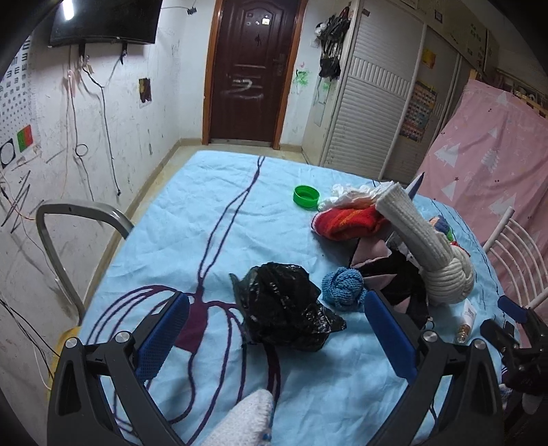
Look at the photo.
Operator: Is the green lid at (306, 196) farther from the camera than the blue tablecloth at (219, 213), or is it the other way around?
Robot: the green lid
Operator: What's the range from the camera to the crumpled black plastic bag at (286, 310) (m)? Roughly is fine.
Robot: about 0.11 meters
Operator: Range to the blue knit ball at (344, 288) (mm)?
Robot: about 145 millimeters
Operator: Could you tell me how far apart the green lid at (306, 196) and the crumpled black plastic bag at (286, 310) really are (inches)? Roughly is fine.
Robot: about 8 inches
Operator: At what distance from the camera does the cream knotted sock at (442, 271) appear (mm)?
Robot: about 137 millimeters
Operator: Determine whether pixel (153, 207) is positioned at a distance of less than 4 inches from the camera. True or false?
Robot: false
